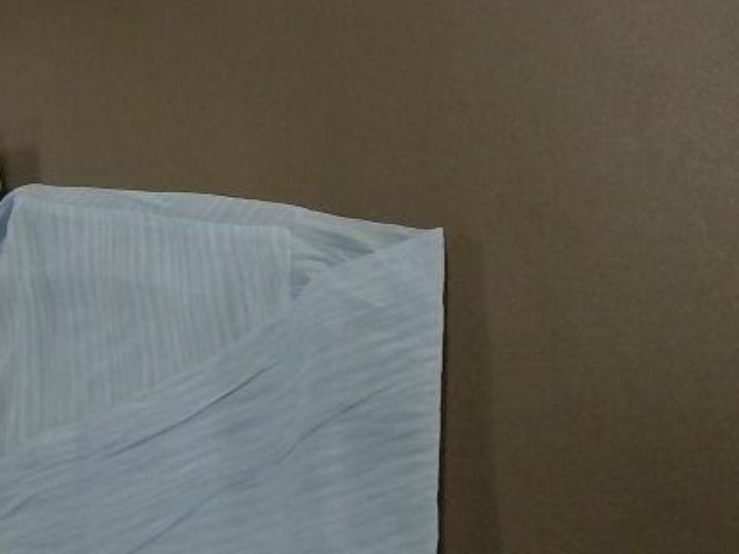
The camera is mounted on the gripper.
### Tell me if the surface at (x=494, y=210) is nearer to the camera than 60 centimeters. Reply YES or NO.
YES

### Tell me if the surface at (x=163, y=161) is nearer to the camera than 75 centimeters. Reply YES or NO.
YES

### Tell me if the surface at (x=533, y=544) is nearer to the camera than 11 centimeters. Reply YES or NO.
NO

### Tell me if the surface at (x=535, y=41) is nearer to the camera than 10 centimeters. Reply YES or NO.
NO

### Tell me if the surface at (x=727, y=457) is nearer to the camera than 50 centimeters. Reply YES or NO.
YES

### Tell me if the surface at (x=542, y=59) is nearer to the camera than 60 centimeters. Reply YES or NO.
YES

